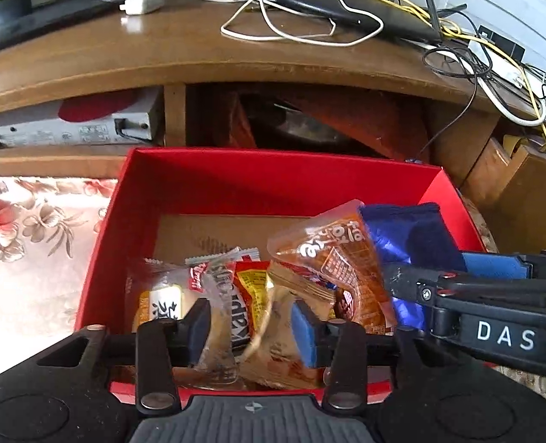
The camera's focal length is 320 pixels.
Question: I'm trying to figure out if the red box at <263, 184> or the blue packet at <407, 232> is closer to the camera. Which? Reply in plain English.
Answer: The blue packet is nearer.

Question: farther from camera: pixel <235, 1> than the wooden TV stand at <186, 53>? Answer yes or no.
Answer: yes

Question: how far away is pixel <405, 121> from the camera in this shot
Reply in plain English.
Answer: About 0.468m from the camera.

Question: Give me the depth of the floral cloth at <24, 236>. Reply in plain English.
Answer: 0.239m or so.

